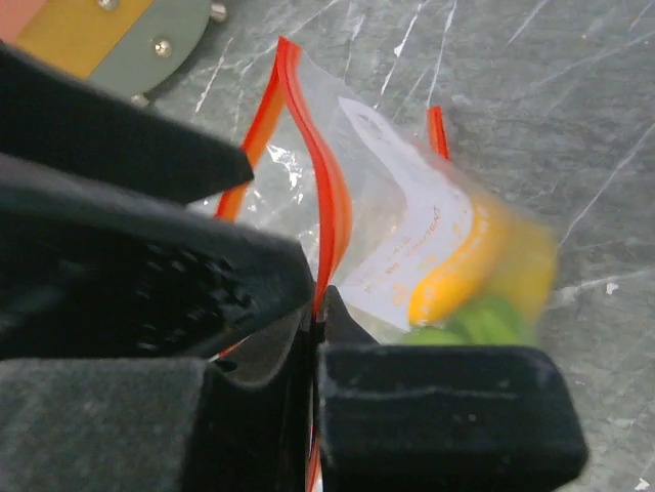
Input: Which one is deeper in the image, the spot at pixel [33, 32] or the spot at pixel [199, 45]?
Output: The spot at pixel [199, 45]
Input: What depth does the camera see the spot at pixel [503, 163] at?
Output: About 37.3cm
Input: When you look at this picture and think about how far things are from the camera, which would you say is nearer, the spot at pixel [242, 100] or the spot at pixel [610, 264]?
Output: The spot at pixel [610, 264]
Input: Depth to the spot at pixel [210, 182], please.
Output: About 14.2cm
